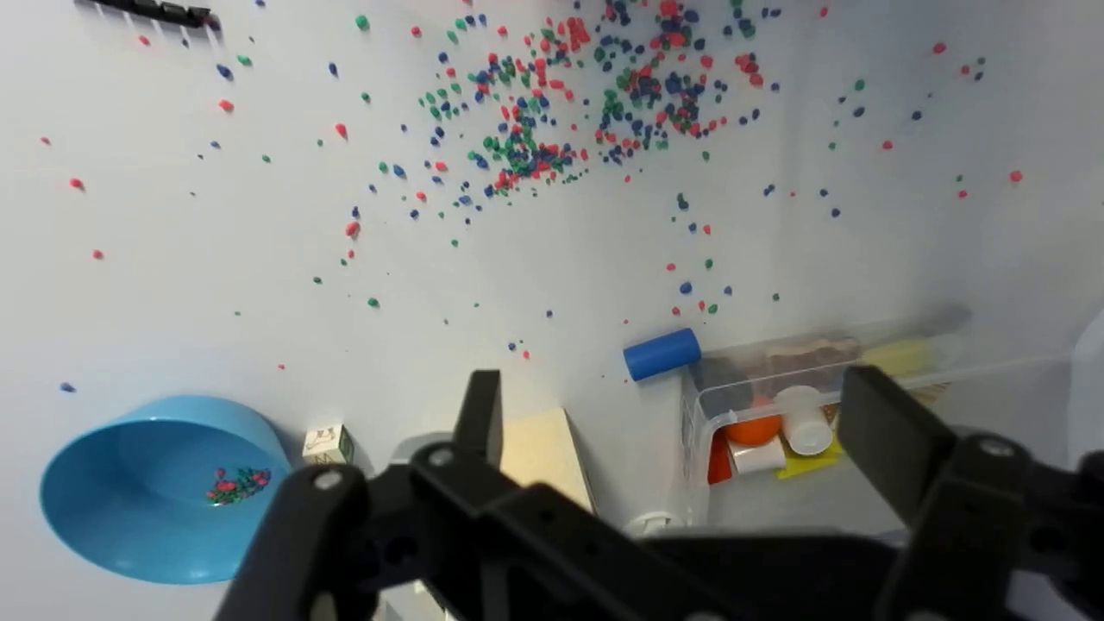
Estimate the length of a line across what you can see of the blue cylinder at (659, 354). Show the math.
Actual size ≈ 6.4 cm
Edge pixels: (627, 366), (697, 342)
Size in the image = √((697 - 627)² + (366 - 342)²) = 74 px
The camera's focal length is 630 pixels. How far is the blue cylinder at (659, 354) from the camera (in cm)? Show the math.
Depth = focal length × actual size / size in the image = 630 × 6.4 / 74 = 54.5 cm
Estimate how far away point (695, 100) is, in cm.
45.1
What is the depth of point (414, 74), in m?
0.410
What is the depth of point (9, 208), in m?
0.411
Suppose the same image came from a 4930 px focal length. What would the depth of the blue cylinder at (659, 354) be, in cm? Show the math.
Depth = focal length × actual size / size in the image = 4930 × 6.4 / 74 = 426.4 cm
